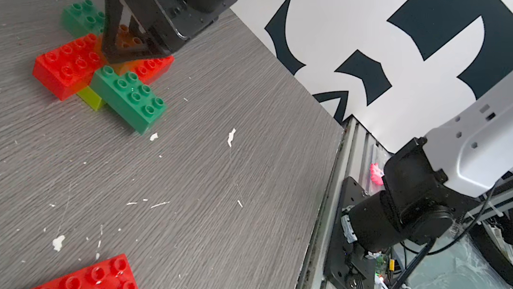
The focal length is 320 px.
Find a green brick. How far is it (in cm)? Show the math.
Pixel: (127, 95)
Edge pixels: (100, 69), (155, 120)
Span in the image = sqrt((155 - 100)**2 + (120 - 69)**2) = 75 px
Physical span ~ 6.6 cm
Depth = focal length * physical span / span in the image = 320 * 6.6 / 75 = 28.2 cm
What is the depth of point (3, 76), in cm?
27.0
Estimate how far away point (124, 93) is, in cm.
29.3
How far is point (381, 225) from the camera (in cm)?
39.6
